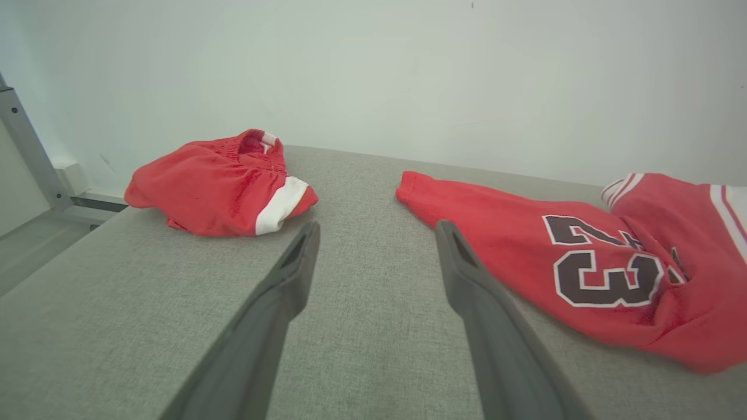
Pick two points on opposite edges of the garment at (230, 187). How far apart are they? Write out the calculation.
Real span ≈ 14.3 cm
Edge pixels: (139, 207), (287, 175)
Span in pixels = sqrt((287 - 139)^2 + (207 - 175)^2) = 151 px
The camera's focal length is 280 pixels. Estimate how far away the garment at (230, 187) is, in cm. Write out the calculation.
Depth = focal length * real span / span in pixels = 280 * 14.3 / 151 = 26.5 cm
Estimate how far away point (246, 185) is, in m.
0.26
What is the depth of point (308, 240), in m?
0.10
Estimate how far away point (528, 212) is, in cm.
26.8
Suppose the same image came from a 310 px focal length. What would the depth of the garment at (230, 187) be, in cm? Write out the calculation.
Depth = focal length * real span / span in pixels = 310 * 14.3 / 151 = 29.4 cm
